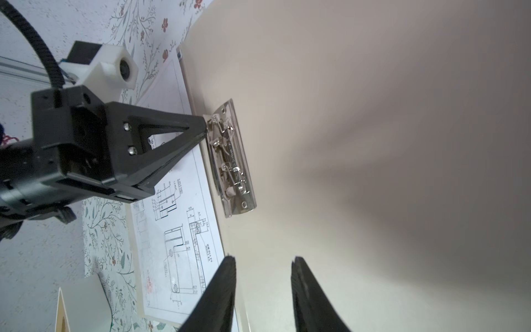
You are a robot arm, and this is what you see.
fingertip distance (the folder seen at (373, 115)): 104 millimetres
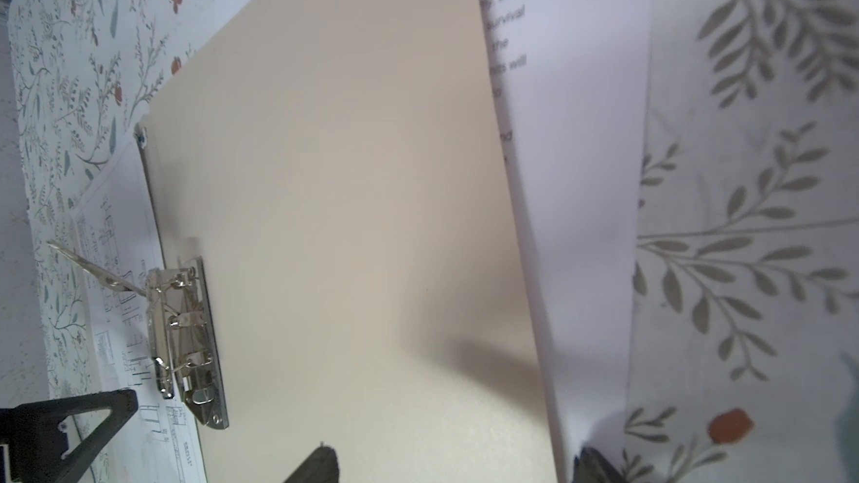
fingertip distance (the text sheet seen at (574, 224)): 75 millimetres
